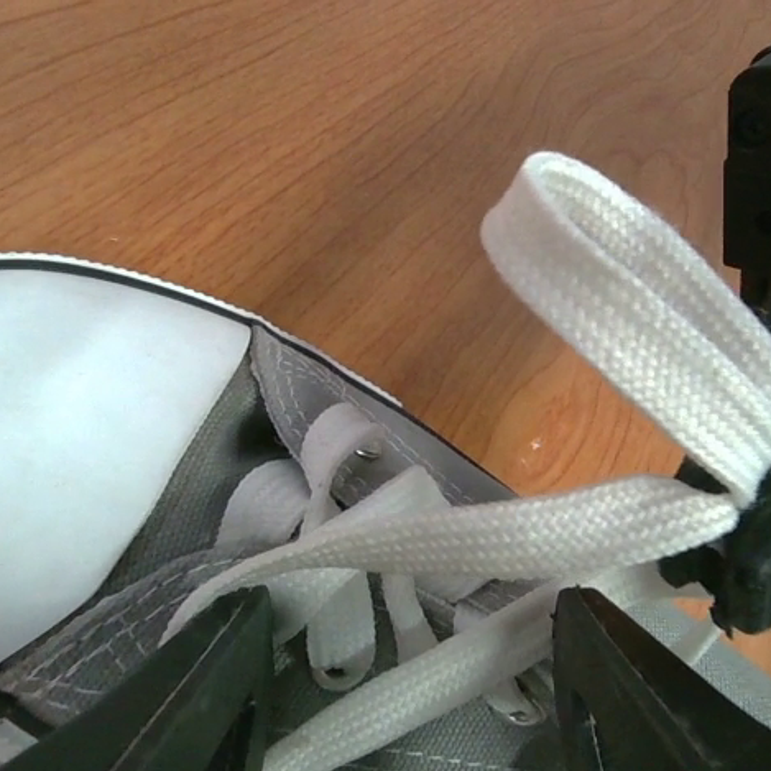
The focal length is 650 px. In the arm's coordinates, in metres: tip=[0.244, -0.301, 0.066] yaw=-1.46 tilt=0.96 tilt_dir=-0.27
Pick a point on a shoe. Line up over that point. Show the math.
Shoe: at (127, 452)
Spot straight below the gripper: (398, 632)
Offset right in the picture ≈ -0.042 m
Offset up in the picture ≈ 0.033 m
Picture right, in the arm's axes = (cos(yaw), sin(yaw)) = (cos(-1.46), sin(-1.46)) = (0.111, -0.994)
Picture up, in the arm's axes = (-sin(yaw), cos(yaw)) = (0.994, 0.111)
Move = offset right × picture right + offset up × picture up = -0.042 × (0.111, -0.994) + 0.033 × (0.994, 0.111) = (0.028, 0.045) m
Goal = tip + move = (0.244, -0.301) + (0.028, 0.045) = (0.272, -0.256) m
Length of the move = √(0.028² + 0.045²) = 0.053 m
Lined up before moving (within 0.02 m)? 0.053 ≥ 0.02, so no
